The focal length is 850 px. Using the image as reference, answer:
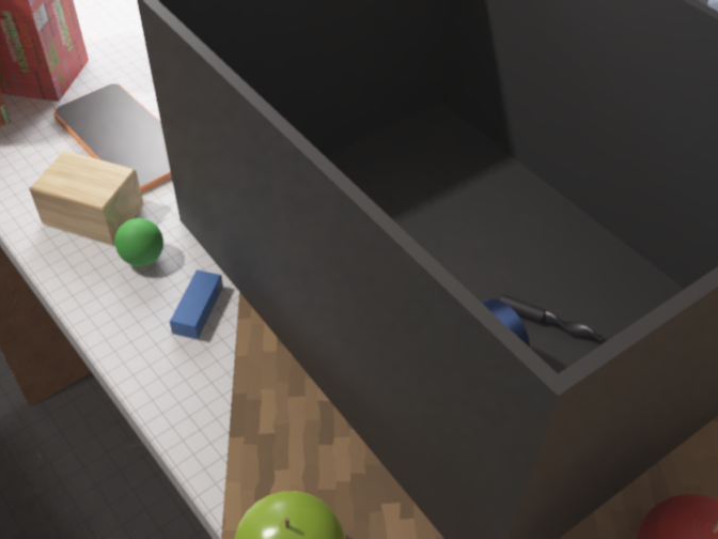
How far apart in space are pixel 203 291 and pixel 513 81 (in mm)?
327

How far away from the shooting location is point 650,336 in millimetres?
389

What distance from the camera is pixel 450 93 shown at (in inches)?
32.70

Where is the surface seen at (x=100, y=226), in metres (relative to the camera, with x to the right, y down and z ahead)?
(-0.217, -0.036, 0.701)

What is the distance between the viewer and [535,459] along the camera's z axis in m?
0.40

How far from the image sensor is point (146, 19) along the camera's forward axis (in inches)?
22.72

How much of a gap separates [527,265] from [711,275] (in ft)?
0.97

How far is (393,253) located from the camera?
42.9cm

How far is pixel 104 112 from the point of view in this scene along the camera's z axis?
2.705 ft

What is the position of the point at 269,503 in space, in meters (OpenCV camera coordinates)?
(-0.053, 0.139, 0.500)

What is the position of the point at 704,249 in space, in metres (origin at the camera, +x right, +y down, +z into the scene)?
(0.263, -0.015, 0.655)

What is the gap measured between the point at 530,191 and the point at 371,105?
0.17 meters

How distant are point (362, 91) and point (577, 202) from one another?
0.705ft

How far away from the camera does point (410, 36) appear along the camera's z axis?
76.2 cm

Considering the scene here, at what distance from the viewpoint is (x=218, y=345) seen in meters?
0.65

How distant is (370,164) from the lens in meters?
0.79

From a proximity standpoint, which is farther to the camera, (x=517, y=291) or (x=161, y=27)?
(x=517, y=291)

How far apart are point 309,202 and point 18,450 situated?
3.656 ft

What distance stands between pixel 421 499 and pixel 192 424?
17.2 centimetres
